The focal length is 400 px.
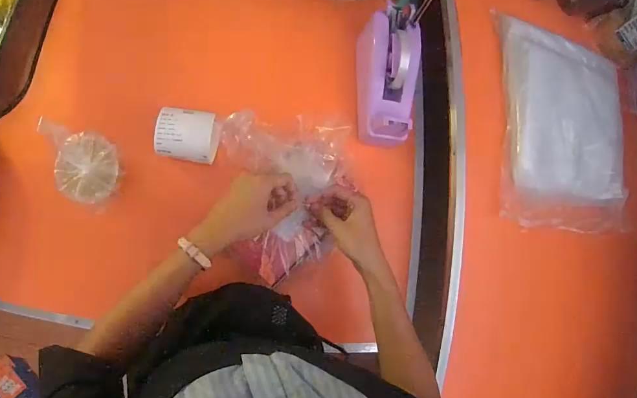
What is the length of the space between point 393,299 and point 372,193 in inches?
8.47

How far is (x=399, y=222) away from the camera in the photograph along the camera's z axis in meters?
0.630

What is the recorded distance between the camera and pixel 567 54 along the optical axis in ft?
1.884

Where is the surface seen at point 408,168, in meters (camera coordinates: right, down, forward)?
(0.147, -0.049, 0.637)

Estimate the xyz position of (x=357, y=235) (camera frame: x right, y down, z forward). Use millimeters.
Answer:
(46, 43, 473)

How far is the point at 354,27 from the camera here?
2.070 feet

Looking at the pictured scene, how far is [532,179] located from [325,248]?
0.334m

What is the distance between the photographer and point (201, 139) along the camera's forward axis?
51.6 cm

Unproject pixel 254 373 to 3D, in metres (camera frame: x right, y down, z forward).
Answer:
(-0.045, 0.132, 0.276)

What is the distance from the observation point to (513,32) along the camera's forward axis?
1.822 ft

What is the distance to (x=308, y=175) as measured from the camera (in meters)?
0.504

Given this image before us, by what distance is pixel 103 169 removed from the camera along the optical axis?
437 millimetres

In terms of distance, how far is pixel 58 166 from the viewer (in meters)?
0.429

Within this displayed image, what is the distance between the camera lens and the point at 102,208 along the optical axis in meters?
0.577
